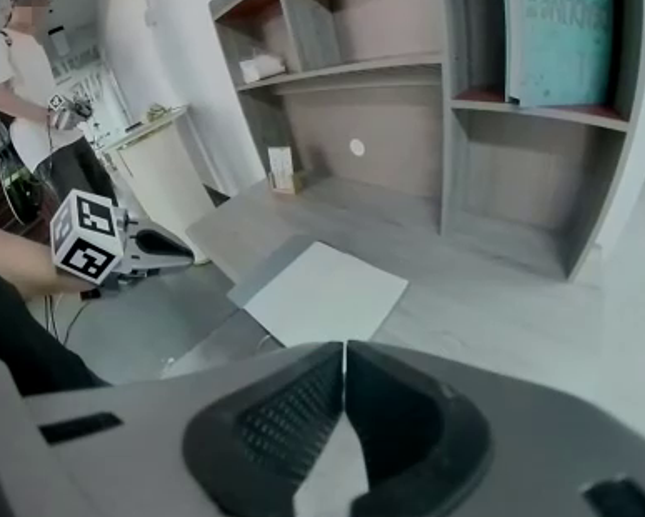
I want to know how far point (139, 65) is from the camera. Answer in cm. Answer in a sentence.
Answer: Point (139, 65) sits 150.1 cm from the camera.
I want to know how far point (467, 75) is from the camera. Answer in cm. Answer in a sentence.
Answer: Point (467, 75) sits 31.4 cm from the camera.
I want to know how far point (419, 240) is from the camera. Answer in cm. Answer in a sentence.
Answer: Point (419, 240) sits 50.0 cm from the camera.
